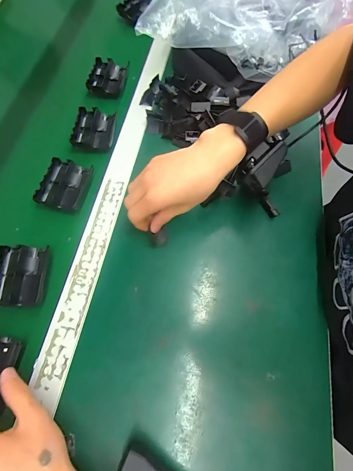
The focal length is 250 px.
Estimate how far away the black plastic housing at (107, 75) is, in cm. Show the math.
Edges: (110, 58), (98, 96)
Real span ≈ 7.7 cm
Span in pixels = sqrt((110 - 98)^2 + (96 - 58)^2) = 40 px
Distance = focal length * real span / span in pixels = 250 * 7.7 / 40 = 48.1 cm
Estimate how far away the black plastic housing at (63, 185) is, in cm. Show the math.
Edges: (72, 160), (54, 209)
Real span ≈ 8.0 cm
Span in pixels = sqrt((72 - 54)^2 + (209 - 160)^2) = 52 px
Distance = focal length * real span / span in pixels = 250 * 8.0 / 52 = 38.5 cm
